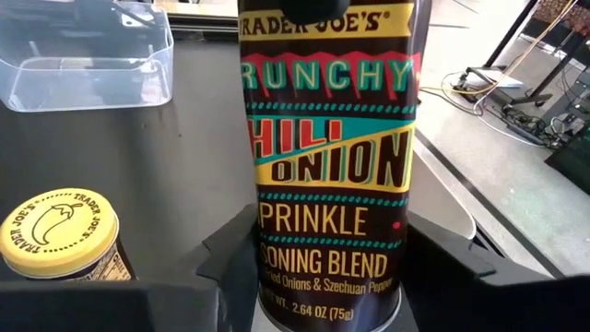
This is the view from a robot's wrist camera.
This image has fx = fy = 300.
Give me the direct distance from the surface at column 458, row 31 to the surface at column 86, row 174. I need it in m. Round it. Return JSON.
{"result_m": 4.8}
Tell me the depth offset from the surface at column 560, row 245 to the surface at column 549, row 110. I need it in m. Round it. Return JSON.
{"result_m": 0.9}
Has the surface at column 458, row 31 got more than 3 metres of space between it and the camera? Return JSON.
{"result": true}
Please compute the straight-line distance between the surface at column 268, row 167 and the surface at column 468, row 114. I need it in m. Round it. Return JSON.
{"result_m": 3.0}
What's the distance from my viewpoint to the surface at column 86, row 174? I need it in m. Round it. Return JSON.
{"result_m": 0.3}
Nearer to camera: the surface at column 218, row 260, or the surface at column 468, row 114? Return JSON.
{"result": "surface at column 218, row 260"}
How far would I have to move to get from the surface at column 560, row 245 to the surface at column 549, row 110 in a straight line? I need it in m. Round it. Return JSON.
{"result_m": 1.5}
